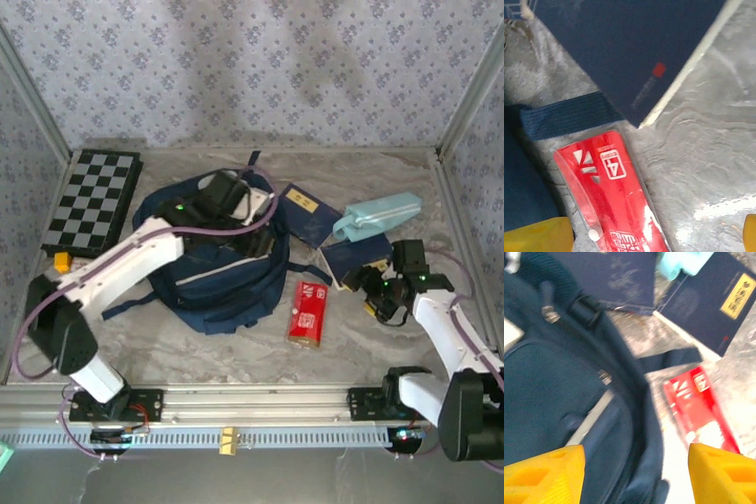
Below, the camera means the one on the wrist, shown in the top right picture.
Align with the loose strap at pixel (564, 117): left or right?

Left

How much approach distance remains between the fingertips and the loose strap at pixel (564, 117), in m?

Approximately 0.082 m

